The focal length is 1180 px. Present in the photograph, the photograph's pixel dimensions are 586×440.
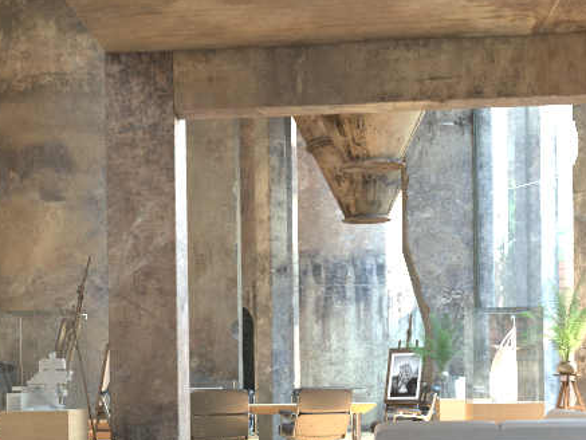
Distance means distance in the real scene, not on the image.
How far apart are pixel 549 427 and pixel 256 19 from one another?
5692 millimetres

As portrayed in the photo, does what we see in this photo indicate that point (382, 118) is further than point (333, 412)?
Yes

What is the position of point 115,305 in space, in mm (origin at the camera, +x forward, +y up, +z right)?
(10373, -745, -1563)

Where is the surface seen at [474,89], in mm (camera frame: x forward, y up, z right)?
(10480, 1087, 1536)

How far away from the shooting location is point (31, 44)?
24.8 meters

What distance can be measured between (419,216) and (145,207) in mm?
7062

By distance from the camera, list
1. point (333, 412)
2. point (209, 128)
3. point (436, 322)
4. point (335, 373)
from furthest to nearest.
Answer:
point (335, 373) → point (209, 128) → point (436, 322) → point (333, 412)

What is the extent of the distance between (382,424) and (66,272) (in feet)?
64.7

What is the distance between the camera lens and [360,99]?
1051 centimetres

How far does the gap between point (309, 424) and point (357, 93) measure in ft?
12.0

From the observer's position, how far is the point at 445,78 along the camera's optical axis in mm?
10502

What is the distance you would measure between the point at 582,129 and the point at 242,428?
5.71 metres

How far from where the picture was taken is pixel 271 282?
1643 cm

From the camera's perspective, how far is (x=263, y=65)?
417 inches

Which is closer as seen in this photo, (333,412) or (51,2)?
(333,412)

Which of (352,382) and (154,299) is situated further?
(352,382)

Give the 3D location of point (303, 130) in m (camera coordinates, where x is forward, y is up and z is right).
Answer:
(19.93, 1.43, 0.16)

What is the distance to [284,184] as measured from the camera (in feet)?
55.1

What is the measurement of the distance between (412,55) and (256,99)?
1.38 m

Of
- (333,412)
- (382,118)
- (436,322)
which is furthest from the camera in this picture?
(436,322)

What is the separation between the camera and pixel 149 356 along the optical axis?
1030 centimetres

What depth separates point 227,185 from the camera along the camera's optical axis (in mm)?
17561

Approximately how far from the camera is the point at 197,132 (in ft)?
58.1
